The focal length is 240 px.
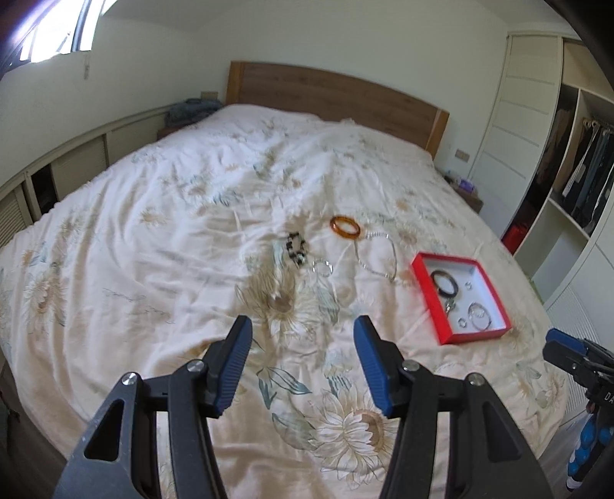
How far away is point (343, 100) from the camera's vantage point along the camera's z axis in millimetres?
1544

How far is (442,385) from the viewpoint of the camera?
0.063 m

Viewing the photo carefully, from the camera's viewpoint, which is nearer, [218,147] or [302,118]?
[218,147]

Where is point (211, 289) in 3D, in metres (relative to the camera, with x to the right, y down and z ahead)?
(-0.133, 0.044, 0.319)

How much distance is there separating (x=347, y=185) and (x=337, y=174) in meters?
0.082

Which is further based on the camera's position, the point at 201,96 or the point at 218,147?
the point at 201,96

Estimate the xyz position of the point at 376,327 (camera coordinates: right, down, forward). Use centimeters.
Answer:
(11.2, 10.6, 34.2)

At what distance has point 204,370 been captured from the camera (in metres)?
0.074

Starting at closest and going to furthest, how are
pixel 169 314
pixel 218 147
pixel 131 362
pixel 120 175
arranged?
pixel 131 362, pixel 169 314, pixel 120 175, pixel 218 147

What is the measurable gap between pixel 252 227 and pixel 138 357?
317 mm

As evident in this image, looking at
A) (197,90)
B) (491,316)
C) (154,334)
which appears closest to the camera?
(154,334)

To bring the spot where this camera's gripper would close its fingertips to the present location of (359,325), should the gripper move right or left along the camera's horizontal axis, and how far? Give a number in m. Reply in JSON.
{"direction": "right", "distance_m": 0.027}

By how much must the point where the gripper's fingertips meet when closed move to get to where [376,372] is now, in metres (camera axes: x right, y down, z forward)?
(0.027, 0.007, -0.053)

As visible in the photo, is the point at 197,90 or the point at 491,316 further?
the point at 197,90

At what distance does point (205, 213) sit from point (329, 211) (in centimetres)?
29.1

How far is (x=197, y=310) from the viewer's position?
0.937 feet

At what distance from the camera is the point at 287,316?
0.338 m

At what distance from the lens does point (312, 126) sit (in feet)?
4.273

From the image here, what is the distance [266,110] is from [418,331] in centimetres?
156.5

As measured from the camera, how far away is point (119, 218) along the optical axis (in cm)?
39.0

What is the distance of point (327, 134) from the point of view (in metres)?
1.255

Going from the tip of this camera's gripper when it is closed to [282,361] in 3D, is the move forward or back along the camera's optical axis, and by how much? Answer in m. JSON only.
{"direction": "forward", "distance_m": 0.150}

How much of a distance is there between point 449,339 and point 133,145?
6.441 ft

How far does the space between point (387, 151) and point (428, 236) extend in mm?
970

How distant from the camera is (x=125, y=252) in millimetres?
327

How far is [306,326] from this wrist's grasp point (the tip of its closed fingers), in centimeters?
20.9

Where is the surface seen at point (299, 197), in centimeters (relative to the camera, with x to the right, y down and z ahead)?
(-1.2, -15.2, 57.4)
